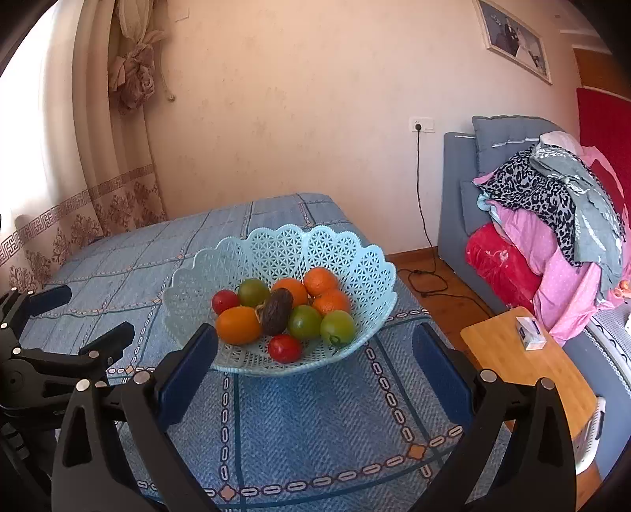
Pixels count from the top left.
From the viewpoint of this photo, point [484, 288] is 1122 mm away.
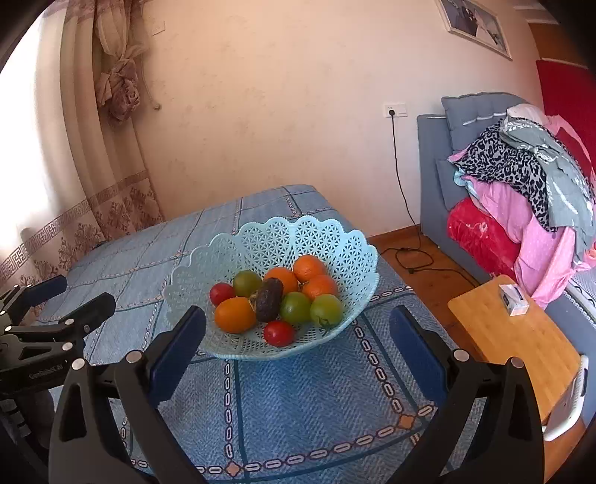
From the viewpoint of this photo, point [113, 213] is 774 mm away.
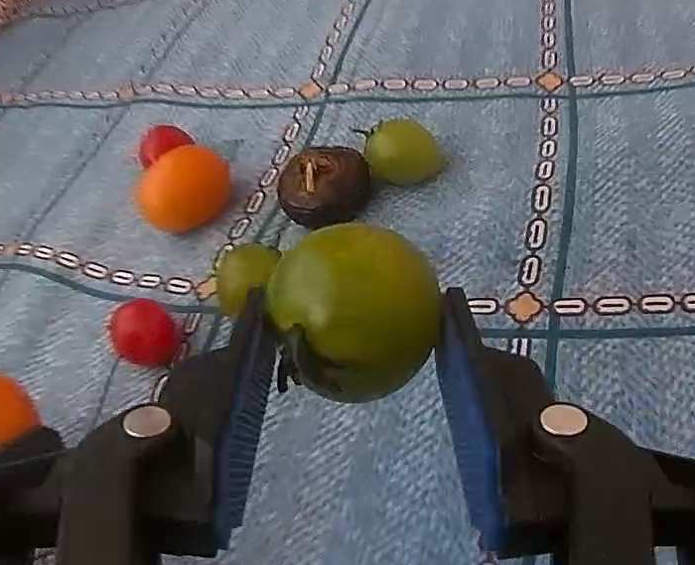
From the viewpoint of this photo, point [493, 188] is 243 mm away.
